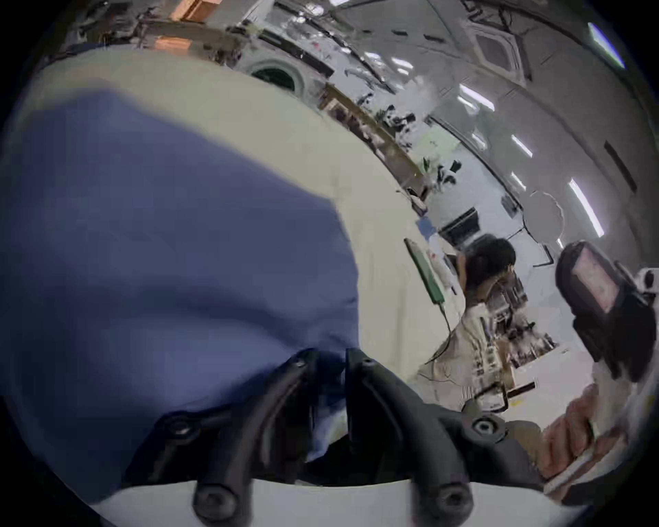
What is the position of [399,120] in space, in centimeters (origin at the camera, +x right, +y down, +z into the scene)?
(150.2, -309.1, 330.1)

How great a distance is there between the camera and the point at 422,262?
407 mm

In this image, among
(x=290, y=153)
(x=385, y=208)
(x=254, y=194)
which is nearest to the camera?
(x=254, y=194)

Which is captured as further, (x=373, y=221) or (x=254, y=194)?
(x=373, y=221)

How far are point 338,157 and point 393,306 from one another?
36.7 cm

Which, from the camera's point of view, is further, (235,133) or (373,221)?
(373,221)

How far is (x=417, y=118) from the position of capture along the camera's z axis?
4934 mm

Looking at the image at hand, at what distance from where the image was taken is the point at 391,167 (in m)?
4.385

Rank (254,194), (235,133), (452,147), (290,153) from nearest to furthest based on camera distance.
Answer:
(254,194) → (235,133) → (290,153) → (452,147)

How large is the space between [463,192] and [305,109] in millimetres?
4948

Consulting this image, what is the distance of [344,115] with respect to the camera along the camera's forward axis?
4.977m

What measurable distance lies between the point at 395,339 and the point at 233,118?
1.256 ft

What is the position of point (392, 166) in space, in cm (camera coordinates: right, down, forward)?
(156.8, -243.6, 436.1)

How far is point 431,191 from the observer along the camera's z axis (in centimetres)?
368.8

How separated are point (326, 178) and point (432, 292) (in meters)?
0.301

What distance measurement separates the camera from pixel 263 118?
0.287m

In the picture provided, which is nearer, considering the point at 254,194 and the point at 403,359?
the point at 254,194

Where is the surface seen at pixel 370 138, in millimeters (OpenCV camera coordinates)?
(920, -2832, 3752)

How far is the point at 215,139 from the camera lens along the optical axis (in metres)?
0.171

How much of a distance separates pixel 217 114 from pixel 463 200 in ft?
17.269

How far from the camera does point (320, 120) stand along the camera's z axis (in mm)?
585

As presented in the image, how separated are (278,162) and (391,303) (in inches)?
9.39

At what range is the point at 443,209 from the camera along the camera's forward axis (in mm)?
4191
